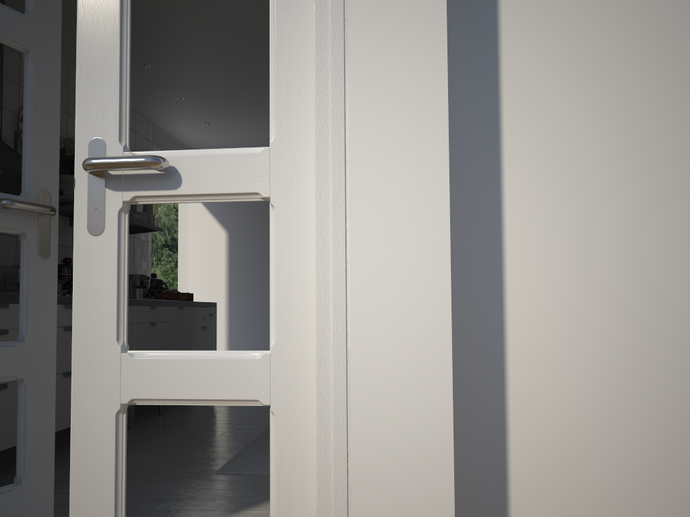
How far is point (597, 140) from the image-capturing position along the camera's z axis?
4.46ft

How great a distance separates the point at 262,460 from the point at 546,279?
2.04 metres

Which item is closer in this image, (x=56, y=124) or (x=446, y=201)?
(x=446, y=201)

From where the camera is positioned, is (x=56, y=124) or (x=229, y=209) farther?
(x=229, y=209)

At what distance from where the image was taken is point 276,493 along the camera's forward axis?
1241 mm

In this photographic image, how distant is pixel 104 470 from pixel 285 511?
401 millimetres

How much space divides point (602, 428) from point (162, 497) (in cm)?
180

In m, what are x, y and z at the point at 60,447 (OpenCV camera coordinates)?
(-1.59, 0.93, 3.34)

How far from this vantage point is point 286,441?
1.25 meters

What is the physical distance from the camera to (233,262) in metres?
6.60

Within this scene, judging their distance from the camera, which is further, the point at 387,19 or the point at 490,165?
the point at 490,165

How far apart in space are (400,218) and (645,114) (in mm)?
644

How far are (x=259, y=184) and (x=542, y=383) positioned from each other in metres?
0.77

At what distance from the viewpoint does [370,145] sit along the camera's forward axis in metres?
1.20

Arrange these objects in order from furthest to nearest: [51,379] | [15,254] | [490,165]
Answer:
[15,254]
[51,379]
[490,165]

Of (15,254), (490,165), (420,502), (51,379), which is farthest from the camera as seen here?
(15,254)

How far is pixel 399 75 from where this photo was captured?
1202 millimetres

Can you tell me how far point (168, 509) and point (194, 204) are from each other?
4845 millimetres

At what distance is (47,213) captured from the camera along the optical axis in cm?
183

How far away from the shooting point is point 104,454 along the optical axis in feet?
4.22

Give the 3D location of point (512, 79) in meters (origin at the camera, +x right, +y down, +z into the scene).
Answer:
(0.39, -0.47, 1.38)

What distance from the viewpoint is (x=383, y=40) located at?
1209 mm

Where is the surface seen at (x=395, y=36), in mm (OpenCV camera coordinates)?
(103, -496, 1206)
